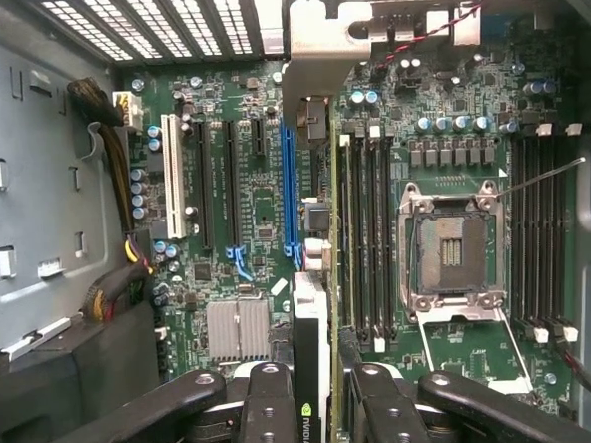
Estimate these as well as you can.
Identify the one closer to the camera: the motherboard at (x=242, y=208) or the gpu at (x=307, y=326). Answer in a sentence. -> Looking at the motherboard at (x=242, y=208) and the gpu at (x=307, y=326), the camera sits closer to the gpu.
What's the range from the camera to the spot at pixel (x=72, y=280), in m? Answer in a sentence. -> In camera coordinates, the spot at pixel (x=72, y=280) has a depth of 0.218 meters.
Is the spot at pixel (x=485, y=94) further back in the scene than the spot at pixel (x=117, y=401)? Answer yes or no. -> yes
How far is the spot at pixel (x=423, y=72) from where the picture was taken, in m? Answer in a sentence. -> The range from the camera to the spot at pixel (x=423, y=72) is 0.278 meters.
What is the depth value of the spot at pixel (x=430, y=61), in m? Answer in a sentence. -> The spot at pixel (x=430, y=61) lies at roughly 0.277 meters from the camera.
What's the spatial distance between the spot at pixel (x=72, y=280) and the motherboard at (x=242, y=208), in m? Answer in a sentence. -> The vector from the spot at pixel (x=72, y=280) to the motherboard at (x=242, y=208) has a length of 0.118 meters.
Range to the spot at pixel (x=393, y=221), in m? Tell me briefly. -> The spot at pixel (x=393, y=221) sits 0.285 meters from the camera.
Let me check the distance from the gpu at (x=307, y=326) to the spot at pixel (x=360, y=104). Use m. Answer in a sentence. -> The gpu at (x=307, y=326) and the spot at pixel (x=360, y=104) sit about 0.198 meters from each other.
